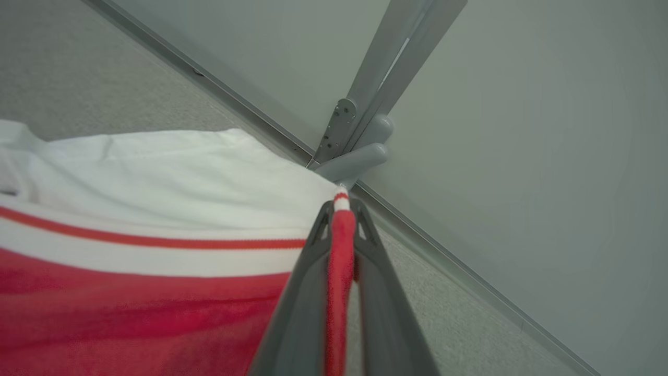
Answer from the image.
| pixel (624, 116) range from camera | 22.5 cm. |
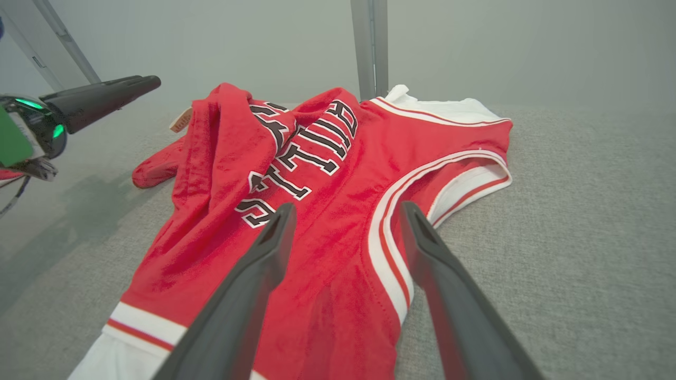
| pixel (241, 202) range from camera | 19.5 cm. |
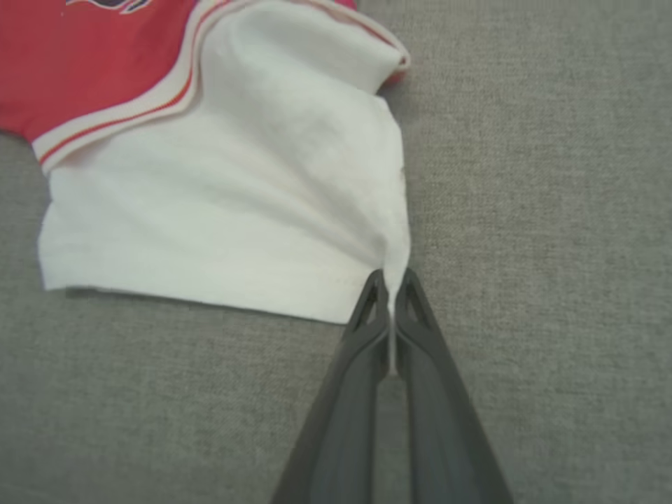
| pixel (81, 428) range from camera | 11.3 cm. |
